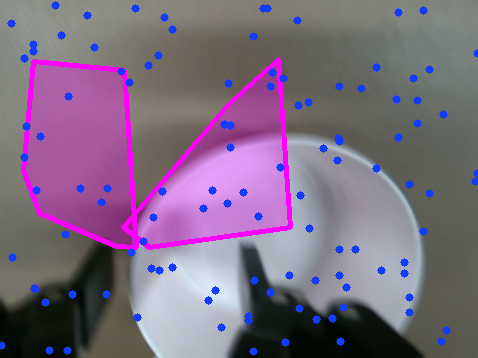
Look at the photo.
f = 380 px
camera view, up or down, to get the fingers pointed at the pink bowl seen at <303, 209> up
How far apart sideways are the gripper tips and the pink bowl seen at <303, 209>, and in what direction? right 2.5 inches
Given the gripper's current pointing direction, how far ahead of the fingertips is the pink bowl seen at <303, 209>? roughly 1.1 inches
